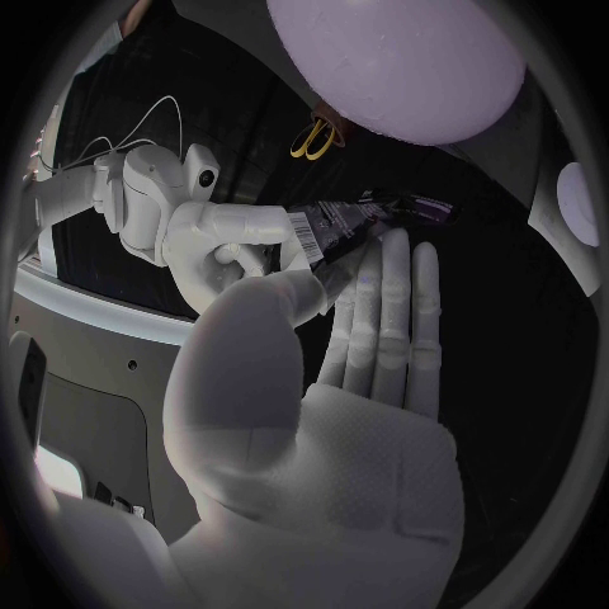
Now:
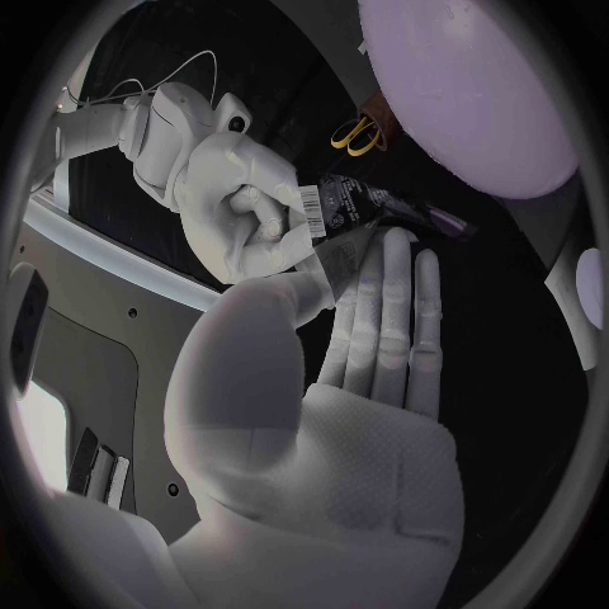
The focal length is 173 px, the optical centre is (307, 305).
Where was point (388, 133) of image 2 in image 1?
[344, 129]
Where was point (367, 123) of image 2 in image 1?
[322, 125]
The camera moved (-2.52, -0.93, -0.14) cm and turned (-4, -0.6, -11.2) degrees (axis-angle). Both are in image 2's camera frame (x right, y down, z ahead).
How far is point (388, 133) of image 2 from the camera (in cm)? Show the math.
Same point in image 1: (344, 129)
Lens distortion: too large to triangulate
Estimated depth: about 22.1 cm
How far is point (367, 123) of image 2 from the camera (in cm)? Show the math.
Same point in image 1: (322, 125)
Lens distortion: too large to triangulate
Estimated depth: about 24.0 cm
